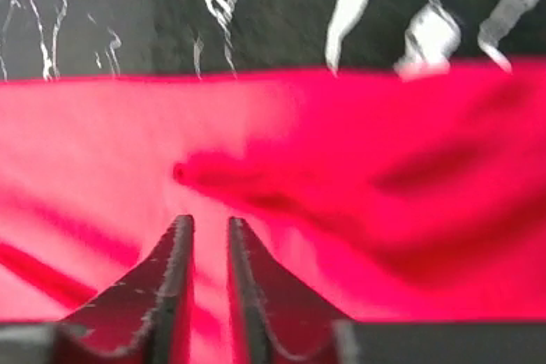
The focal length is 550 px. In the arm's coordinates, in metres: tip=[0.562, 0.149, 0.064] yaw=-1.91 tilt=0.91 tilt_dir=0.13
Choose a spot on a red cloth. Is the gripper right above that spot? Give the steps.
Red cloth: pixel (475, 193)
Going straight down, the gripper lands at: (266, 207)
Offset right in the picture ≈ 0.062 m
Offset up in the picture ≈ 0.009 m
Picture right, in the arm's axes = (cos(yaw), sin(yaw)) = (cos(-1.91), sin(-1.91)) = (-0.333, -0.943)
Picture up, in the arm's axes = (-sin(yaw), cos(yaw)) = (0.943, -0.333)
Move = offset right · picture right + offset up · picture up = 0.062 · (-0.333, -0.943) + 0.009 · (0.943, -0.333) = (-0.012, -0.061) m
Target = tip + move = (0.562, 0.149) + (-0.012, -0.061) = (0.550, 0.088) m
Length of the move = √((-0.012)² + (-0.061)²) = 0.062 m
Lined up (within 0.02 m)? 0.062 ≥ 0.02, so no
